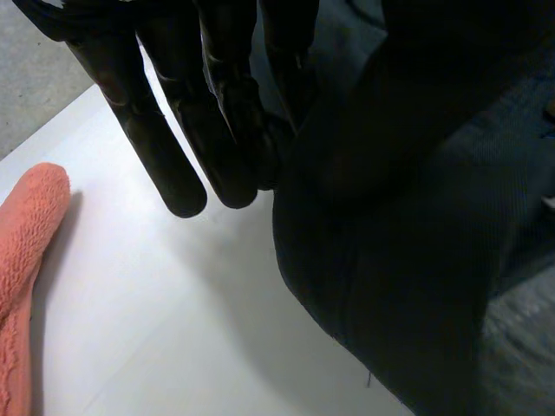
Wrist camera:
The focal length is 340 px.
Operator: What's the depth to the spot at pixel column 177, row 385? Use a full sentence.
Robot: Looking through the camera, the spot at pixel column 177, row 385 is about 0.144 m away.
Operator: The spot at pixel column 93, row 357 closer than 0.1 m to the lens? Yes or no?
Robot: No.
Operator: Let me know whether the spot at pixel column 263, row 261 is farther from the camera than 0.3 m. Yes or no?
Robot: No.
Operator: Work out how far the spot at pixel column 108, row 351 is from the camera's viewpoint. Use a full sentence.
Robot: Relative to the camera, the spot at pixel column 108, row 351 sits at a depth of 0.172 m.
Operator: distance from camera to the spot at pixel column 180, row 317? Use a full sentence.
Robot: Looking through the camera, the spot at pixel column 180, row 317 is about 0.167 m away.
Operator: Depth reading at the spot at pixel column 140, row 342? Use a full sentence.
Robot: Looking through the camera, the spot at pixel column 140, row 342 is about 0.167 m away.
Operator: what is distance of the spot at pixel column 246, row 263 to the camera
Use a full sentence.
Robot: Along the camera's viewing axis, the spot at pixel column 246, row 263 is 0.170 m out.
Operator: Between the spot at pixel column 93, row 357 and the spot at pixel column 246, row 263, what's the distance? Use a full sentence.
Robot: The spot at pixel column 93, row 357 and the spot at pixel column 246, row 263 are 0.093 m apart.
